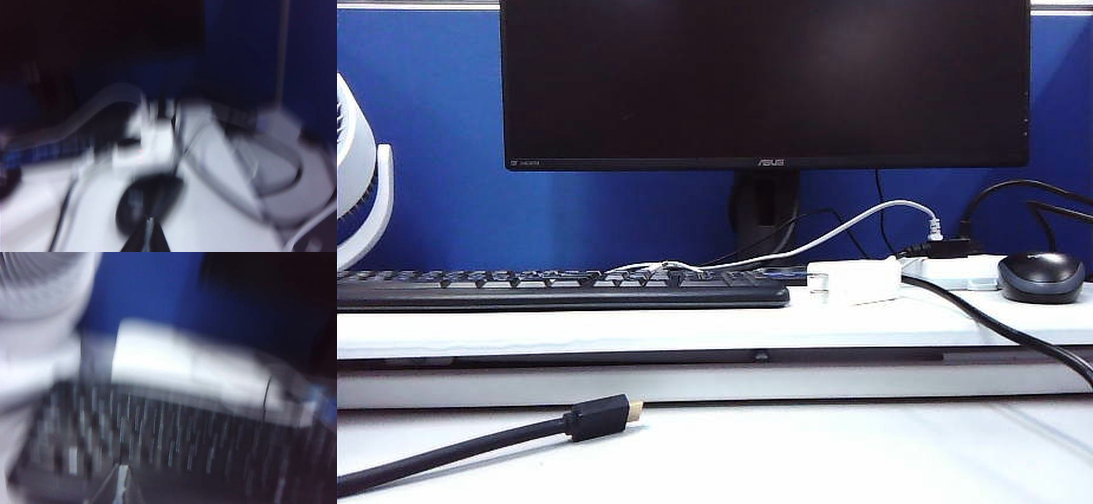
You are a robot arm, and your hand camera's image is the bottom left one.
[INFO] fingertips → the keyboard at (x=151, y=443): 7.3in
